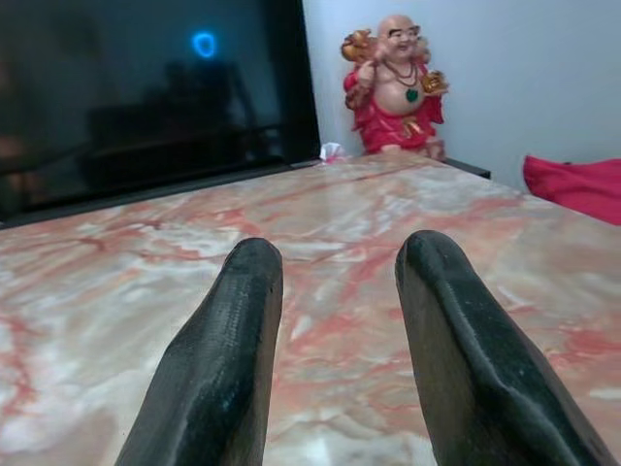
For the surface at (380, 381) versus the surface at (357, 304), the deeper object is the surface at (357, 304).
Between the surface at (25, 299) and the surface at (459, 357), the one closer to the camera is the surface at (459, 357).
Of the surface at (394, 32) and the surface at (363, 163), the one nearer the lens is the surface at (363, 163).
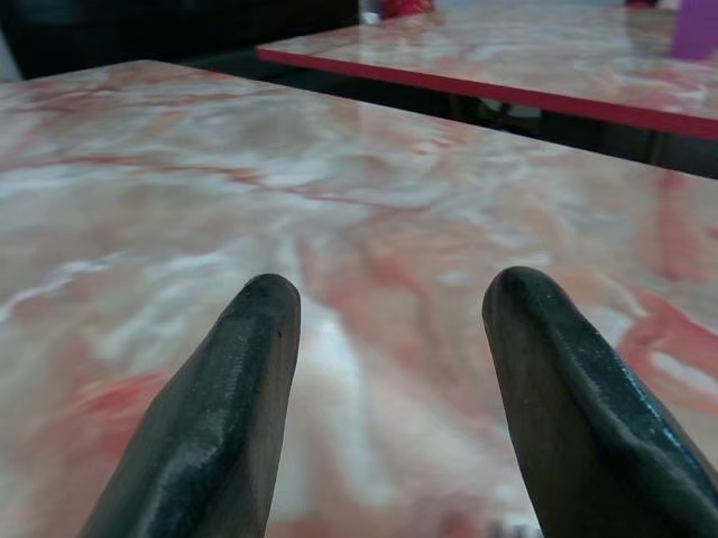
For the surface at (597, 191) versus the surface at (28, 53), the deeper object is the surface at (28, 53).
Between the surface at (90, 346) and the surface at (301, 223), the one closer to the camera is the surface at (90, 346).
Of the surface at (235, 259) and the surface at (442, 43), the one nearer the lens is the surface at (235, 259).
